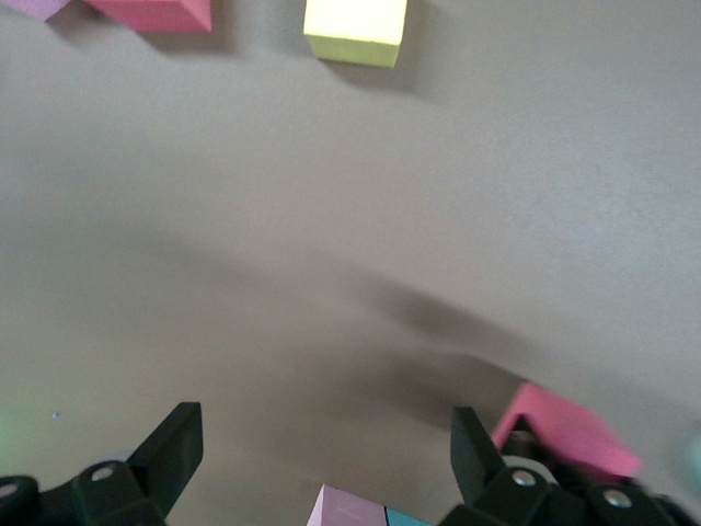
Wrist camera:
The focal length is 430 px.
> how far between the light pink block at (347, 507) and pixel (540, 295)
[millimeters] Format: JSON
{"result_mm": 254}
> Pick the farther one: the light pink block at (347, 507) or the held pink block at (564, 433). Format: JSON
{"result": "light pink block"}
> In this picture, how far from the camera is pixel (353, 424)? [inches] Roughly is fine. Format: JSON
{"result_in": 15}
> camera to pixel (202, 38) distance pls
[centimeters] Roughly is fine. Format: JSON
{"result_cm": 32}
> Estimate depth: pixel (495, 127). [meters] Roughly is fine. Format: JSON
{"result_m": 0.32}
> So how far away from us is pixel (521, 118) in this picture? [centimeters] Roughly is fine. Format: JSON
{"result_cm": 32}
